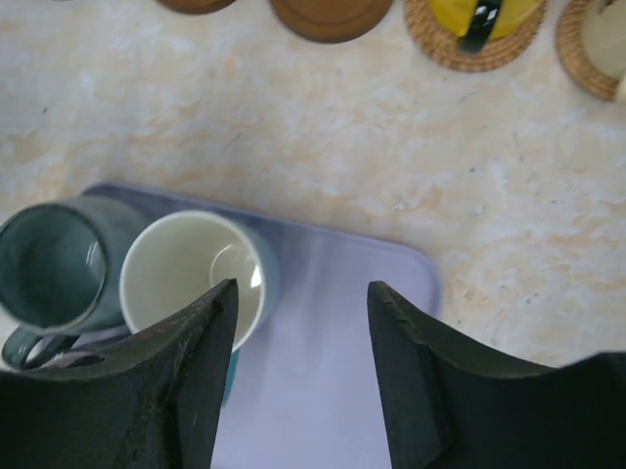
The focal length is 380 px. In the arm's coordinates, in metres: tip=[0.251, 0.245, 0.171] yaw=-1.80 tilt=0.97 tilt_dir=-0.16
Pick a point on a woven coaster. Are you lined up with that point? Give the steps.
Woven coaster: at (585, 75)
Spot straight below the gripper: (327, 281)
Error right in the image ≈ 0.197 m
Error up in the image ≈ 0.156 m
Image right, in the arm's axes = (cos(yaw), sin(yaw)) = (cos(-1.80), sin(-1.80)) = (-0.227, -0.974)
Image up, in the arm's axes = (-sin(yaw), cos(yaw)) = (0.974, -0.227)
Move = error right × image right + error up × image up = 0.197 × (-0.227, -0.974) + 0.156 × (0.974, -0.227) = (0.107, -0.227) m
Target = tip + move = (0.251, 0.245) + (0.107, -0.227) = (0.358, 0.018) m
Distance to move = √(0.107² + (-0.227)²) = 0.251 m
Lined up (within 0.02 m)? 0.251 ≥ 0.02, so no
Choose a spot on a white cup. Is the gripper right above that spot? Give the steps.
White cup: at (192, 249)
Spot straight below the gripper: (327, 281)
Error right in the image ≈ -0.087 m
Error up in the image ≈ 0.023 m
Image right, in the arm's axes = (cos(yaw), sin(yaw)) = (cos(-1.80), sin(-1.80)) = (-0.227, -0.974)
Image up, in the arm's axes = (-sin(yaw), cos(yaw)) = (0.974, -0.227)
Move = error right × image right + error up × image up = -0.087 × (-0.227, -0.974) + 0.023 × (0.974, -0.227) = (0.042, 0.080) m
Target = tip + move = (0.251, 0.245) + (0.042, 0.080) = (0.293, 0.325) m
Distance to move = √(0.042² + 0.080²) = 0.090 m
Lined up (within 0.02 m)? 0.090 ≥ 0.02, so no
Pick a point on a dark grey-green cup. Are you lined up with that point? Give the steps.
Dark grey-green cup: at (64, 248)
Spot straight below the gripper: (327, 281)
Error right in the image ≈ -0.195 m
Error up in the image ≈ 0.024 m
Image right, in the arm's axes = (cos(yaw), sin(yaw)) = (cos(-1.80), sin(-1.80)) = (-0.227, -0.974)
Image up, in the arm's axes = (-sin(yaw), cos(yaw)) = (0.974, -0.227)
Move = error right × image right + error up × image up = -0.195 × (-0.227, -0.974) + 0.024 × (0.974, -0.227) = (0.068, 0.184) m
Target = tip + move = (0.251, 0.245) + (0.068, 0.184) = (0.319, 0.429) m
Distance to move = √(0.068² + 0.184²) = 0.196 m
Lined up (within 0.02 m)? 0.196 ≥ 0.02, so no
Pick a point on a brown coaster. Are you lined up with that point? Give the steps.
Brown coaster: at (437, 43)
Spot straight below the gripper: (327, 281)
Error right in the image ≈ 0.088 m
Error up in the image ≈ 0.186 m
Image right, in the arm's axes = (cos(yaw), sin(yaw)) = (cos(-1.80), sin(-1.80)) = (-0.227, -0.974)
Image up, in the arm's axes = (-sin(yaw), cos(yaw)) = (0.974, -0.227)
Move = error right × image right + error up × image up = 0.088 × (-0.227, -0.974) + 0.186 × (0.974, -0.227) = (0.161, -0.128) m
Target = tip + move = (0.251, 0.245) + (0.161, -0.128) = (0.412, 0.117) m
Distance to move = √(0.161² + (-0.128)²) = 0.206 m
Lined up (within 0.02 m)? 0.206 ≥ 0.02, so no
